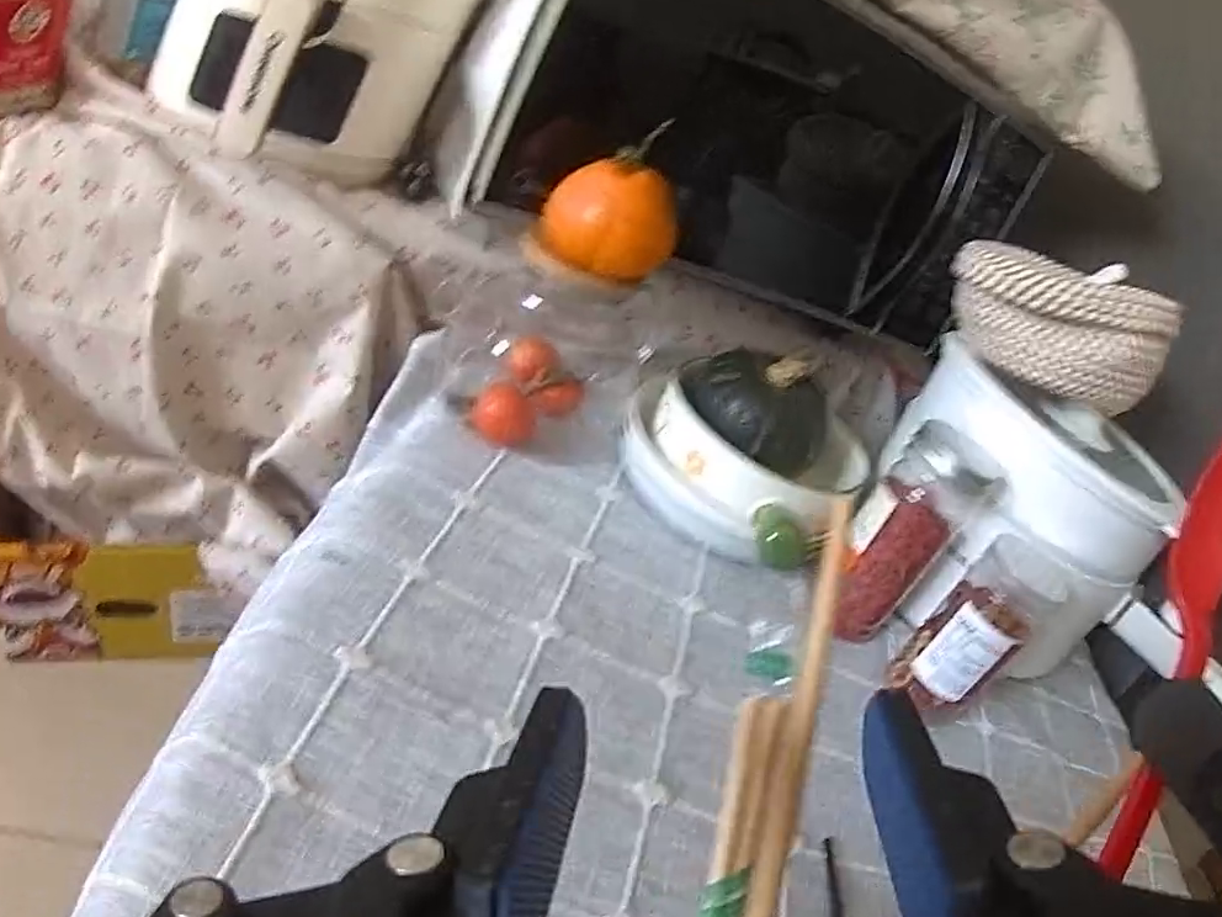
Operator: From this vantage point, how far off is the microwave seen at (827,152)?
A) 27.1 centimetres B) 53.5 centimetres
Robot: B
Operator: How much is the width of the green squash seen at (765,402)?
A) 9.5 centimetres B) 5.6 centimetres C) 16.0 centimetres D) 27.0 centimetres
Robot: A
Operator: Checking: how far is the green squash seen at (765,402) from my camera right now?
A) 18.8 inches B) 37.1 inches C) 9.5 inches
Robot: A
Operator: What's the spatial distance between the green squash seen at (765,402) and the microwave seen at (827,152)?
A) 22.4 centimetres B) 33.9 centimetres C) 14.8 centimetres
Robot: A
